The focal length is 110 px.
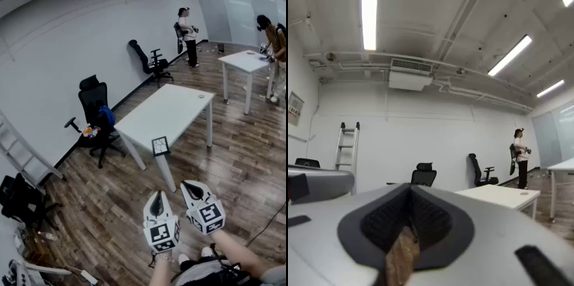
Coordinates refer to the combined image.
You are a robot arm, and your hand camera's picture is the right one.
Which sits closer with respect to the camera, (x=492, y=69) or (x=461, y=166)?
(x=492, y=69)

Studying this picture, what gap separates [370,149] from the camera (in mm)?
2300

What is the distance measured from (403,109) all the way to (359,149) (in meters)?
1.46

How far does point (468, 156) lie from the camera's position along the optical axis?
10.659ft

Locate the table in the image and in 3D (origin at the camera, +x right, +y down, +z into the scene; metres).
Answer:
(502,196), at (0.563, 0.426, 0.827)

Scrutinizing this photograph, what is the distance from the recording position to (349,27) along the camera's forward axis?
1087 mm

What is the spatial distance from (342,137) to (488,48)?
4.34 metres

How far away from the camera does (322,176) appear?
0.07 metres

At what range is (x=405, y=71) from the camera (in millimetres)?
2171

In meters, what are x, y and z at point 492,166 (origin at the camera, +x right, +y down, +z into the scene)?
(1.981, 0.769, 3.551)

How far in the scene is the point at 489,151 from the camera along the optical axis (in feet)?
11.89

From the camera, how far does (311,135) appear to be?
1734 mm

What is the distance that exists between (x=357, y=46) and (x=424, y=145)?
277.9 centimetres

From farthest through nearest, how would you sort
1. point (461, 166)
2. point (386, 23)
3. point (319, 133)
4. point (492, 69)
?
point (461, 166) → point (492, 69) → point (319, 133) → point (386, 23)

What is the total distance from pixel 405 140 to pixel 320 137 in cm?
201.0

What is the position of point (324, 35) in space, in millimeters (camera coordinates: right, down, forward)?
(-1976, -2043, 995)

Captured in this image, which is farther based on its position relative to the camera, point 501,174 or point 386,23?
point 501,174

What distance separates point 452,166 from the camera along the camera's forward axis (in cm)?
299.4
